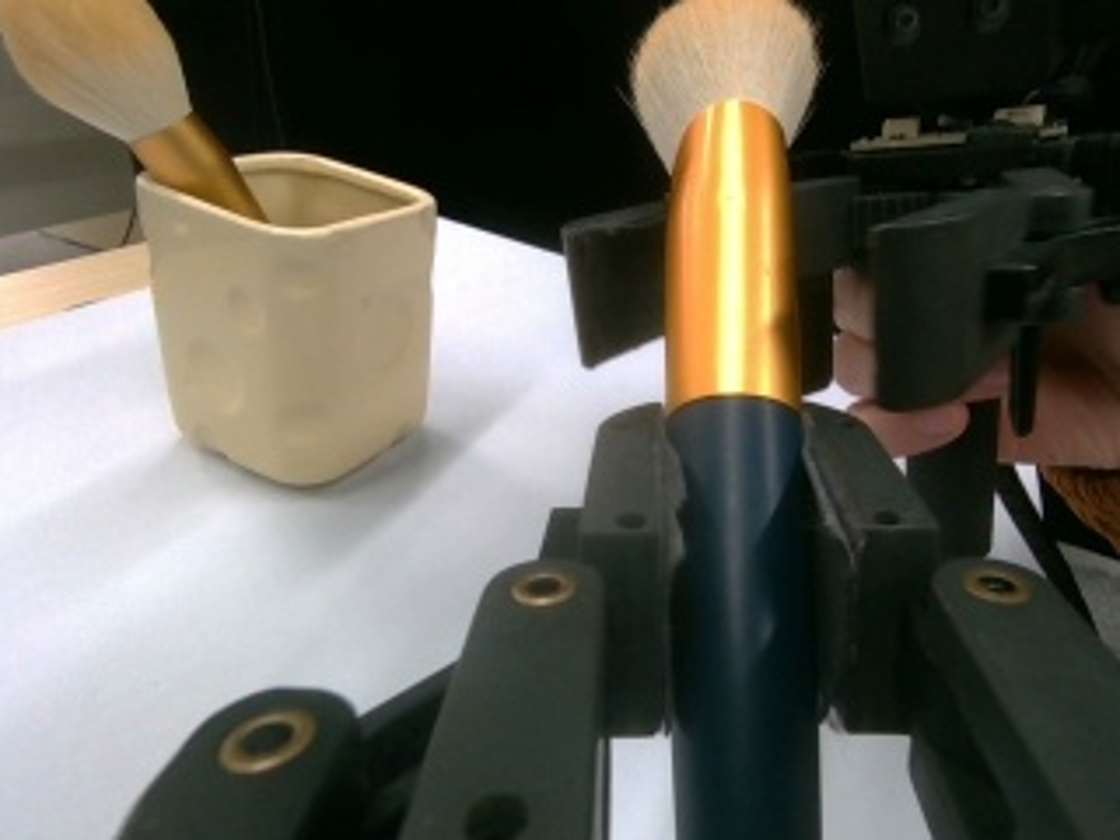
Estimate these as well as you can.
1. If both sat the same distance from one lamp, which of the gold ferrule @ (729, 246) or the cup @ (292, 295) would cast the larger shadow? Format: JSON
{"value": "the cup"}
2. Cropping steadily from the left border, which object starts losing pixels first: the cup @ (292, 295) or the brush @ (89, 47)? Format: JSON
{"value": "the brush"}
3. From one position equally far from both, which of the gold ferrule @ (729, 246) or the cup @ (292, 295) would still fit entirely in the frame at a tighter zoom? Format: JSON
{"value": "the gold ferrule"}
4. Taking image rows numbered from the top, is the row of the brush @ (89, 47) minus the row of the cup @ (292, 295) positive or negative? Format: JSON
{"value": "negative"}
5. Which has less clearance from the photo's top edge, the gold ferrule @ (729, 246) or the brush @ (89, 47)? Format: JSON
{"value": "the brush"}
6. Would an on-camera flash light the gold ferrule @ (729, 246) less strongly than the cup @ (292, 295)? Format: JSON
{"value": "no"}
